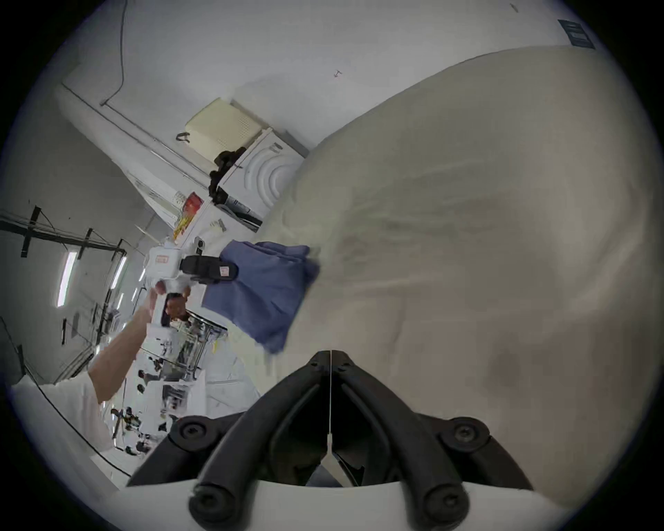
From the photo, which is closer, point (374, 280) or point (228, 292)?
point (374, 280)

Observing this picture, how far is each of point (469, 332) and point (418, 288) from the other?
6.0cm

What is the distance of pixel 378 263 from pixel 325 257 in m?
0.11

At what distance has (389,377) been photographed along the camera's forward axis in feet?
0.46

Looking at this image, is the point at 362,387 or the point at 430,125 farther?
the point at 430,125

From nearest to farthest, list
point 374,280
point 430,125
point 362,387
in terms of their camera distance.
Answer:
point 362,387
point 374,280
point 430,125

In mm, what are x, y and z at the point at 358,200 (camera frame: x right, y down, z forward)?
(44, -111, 318)

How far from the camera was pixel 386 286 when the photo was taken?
18.9 centimetres

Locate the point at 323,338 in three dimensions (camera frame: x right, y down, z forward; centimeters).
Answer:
(-1.0, 8.4, 21.9)

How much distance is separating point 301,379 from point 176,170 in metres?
1.75

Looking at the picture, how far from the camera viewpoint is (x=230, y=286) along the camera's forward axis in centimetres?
28.7

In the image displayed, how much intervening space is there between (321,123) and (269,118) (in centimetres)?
42.5

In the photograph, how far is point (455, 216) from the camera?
162 mm

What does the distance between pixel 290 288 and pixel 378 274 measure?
144 millimetres

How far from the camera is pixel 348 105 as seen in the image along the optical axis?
2.851 ft

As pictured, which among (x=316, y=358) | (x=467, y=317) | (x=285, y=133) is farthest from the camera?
(x=285, y=133)

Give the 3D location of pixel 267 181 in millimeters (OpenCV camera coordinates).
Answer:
(-401, -520, 1100)

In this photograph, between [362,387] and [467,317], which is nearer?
[362,387]

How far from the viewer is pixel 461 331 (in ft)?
0.38

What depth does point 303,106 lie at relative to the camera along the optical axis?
3.171 ft

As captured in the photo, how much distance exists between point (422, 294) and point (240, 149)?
1.32 m

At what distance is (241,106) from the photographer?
3.463 ft

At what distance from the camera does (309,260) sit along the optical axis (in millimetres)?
340
